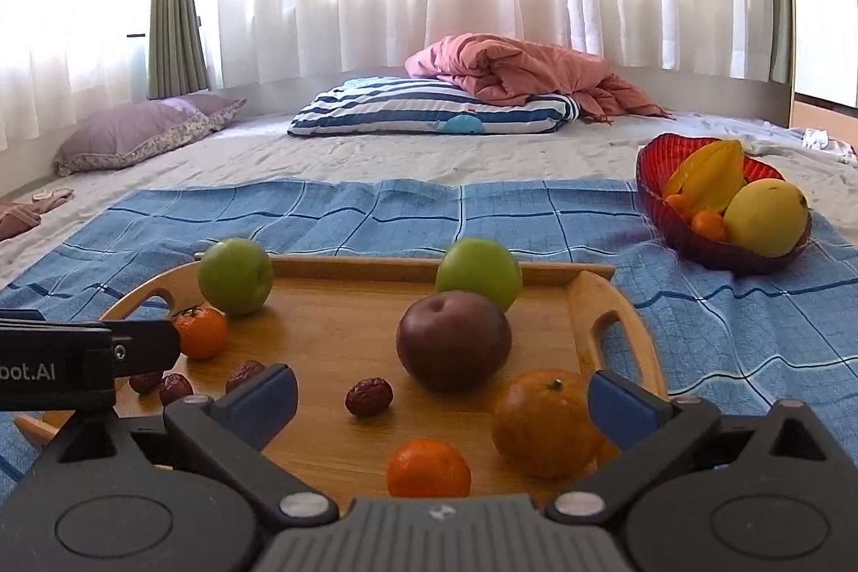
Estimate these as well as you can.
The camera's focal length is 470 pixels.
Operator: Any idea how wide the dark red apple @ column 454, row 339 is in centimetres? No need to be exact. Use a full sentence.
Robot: The dark red apple @ column 454, row 339 is approximately 6 cm in width.
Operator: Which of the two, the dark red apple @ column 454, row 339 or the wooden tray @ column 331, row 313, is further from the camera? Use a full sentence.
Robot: Between the dark red apple @ column 454, row 339 and the wooden tray @ column 331, row 313, the greater distance from the camera belongs to the wooden tray.
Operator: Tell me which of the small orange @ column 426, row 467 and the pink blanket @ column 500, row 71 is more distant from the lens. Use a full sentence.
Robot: Comparing the small orange @ column 426, row 467 with the pink blanket @ column 500, row 71, the object at greater depth is the pink blanket.
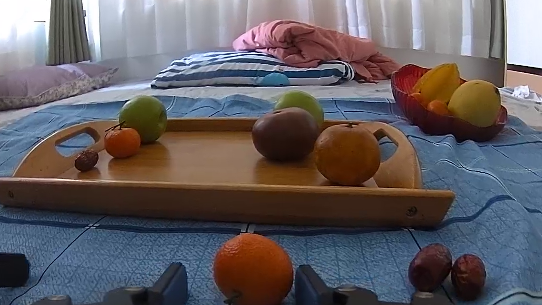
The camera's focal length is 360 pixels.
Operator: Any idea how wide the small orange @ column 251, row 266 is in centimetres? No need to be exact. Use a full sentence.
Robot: The small orange @ column 251, row 266 is approximately 4 cm in width.
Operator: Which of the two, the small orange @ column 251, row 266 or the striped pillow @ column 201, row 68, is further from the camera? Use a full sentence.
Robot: Between the small orange @ column 251, row 266 and the striped pillow @ column 201, row 68, the greater distance from the camera belongs to the striped pillow.
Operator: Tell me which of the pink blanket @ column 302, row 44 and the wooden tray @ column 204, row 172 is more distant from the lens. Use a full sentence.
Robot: Comparing the pink blanket @ column 302, row 44 with the wooden tray @ column 204, row 172, the object at greater depth is the pink blanket.
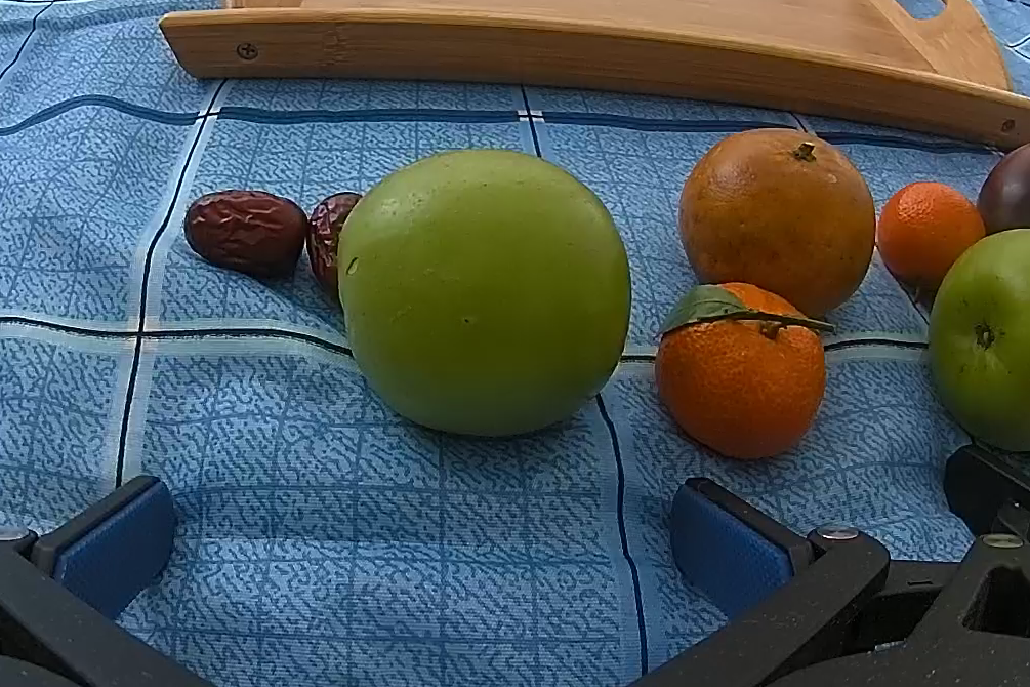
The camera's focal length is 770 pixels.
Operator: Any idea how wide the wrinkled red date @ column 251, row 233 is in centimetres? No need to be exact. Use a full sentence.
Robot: The wrinkled red date @ column 251, row 233 is approximately 2 cm in width.
